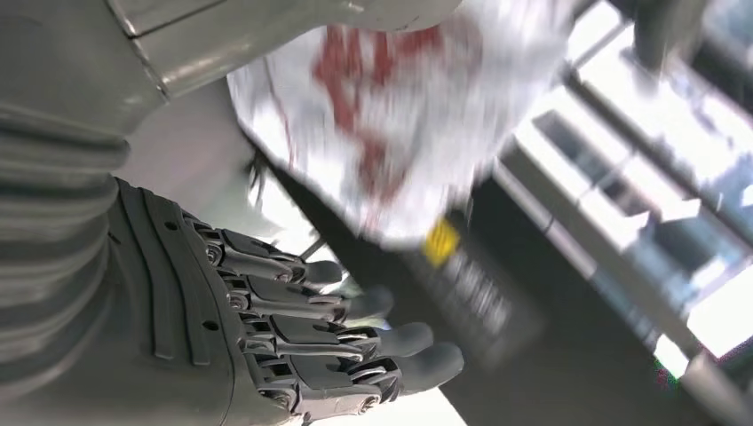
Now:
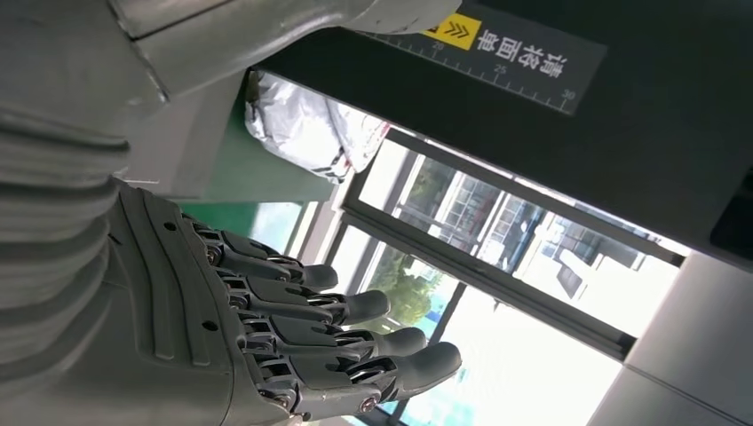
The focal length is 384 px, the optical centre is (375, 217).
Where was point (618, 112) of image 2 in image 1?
[532, 382]
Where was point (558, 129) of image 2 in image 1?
[479, 368]
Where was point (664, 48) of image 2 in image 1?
[590, 352]
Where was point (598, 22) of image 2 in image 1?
[548, 299]
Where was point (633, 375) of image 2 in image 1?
out of view
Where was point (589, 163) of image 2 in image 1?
[491, 411]
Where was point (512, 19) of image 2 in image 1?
[483, 257]
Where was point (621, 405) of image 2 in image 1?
out of view
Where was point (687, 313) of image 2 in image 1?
out of view
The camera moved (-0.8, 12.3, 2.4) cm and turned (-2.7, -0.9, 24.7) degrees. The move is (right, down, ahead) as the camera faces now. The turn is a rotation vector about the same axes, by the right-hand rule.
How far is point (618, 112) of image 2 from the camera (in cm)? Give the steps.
Same point in image 1: (532, 382)
Lens distortion: small
Corrected for the turn = (532, 382) rotated by (2.7, 0.9, -24.7) degrees = (587, 282)
Shift in y = 282 - 112 = 170 px
Pixels from centre = 282 - 217 = 65 px
Depth = (focal length * move down - pixels from centre * move ahead) / shift = (384 * 12.3 - 65 * 2.4) / 170 = (4723.2 - 156) / 170 = 4567.2 / 170 = 26.9 cm
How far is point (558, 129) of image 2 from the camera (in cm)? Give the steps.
Same point in image 1: (479, 368)
Lens distortion: small
Corrected for the turn = (479, 368) rotated by (2.7, 0.9, -24.7) degrees = (533, 291)
Shift in y = 291 - 129 = 162 px
Pixels from centre = 291 - 217 = 74 px
Depth = (focal length * move down - pixels from centre * move ahead) / shift = (384 * 12.3 - 74 * 2.4) / 162 = (4723.2 - 177.6) / 162 = 4545.6 / 162 = 28.1 cm
